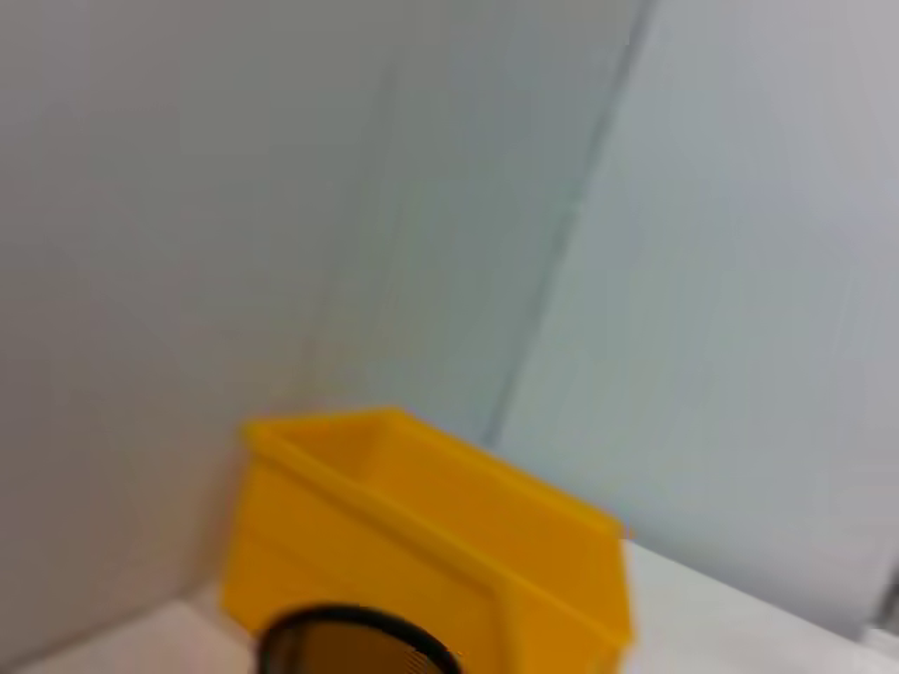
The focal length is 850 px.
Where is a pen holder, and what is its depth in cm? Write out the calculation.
Position in the image: (358, 641)
Endpoints: (259, 638), (436, 638)
Apparent span = 436 - 259 = 177 px
True span ~ 7.3 cm
Distance = focal length * true span / apparent span = 850 * 7.3 / 177 = 35.1 cm
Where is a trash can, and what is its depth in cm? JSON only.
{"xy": [423, 541], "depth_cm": 42.1}
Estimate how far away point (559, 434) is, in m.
0.89
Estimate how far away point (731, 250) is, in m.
0.82
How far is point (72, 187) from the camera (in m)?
0.34
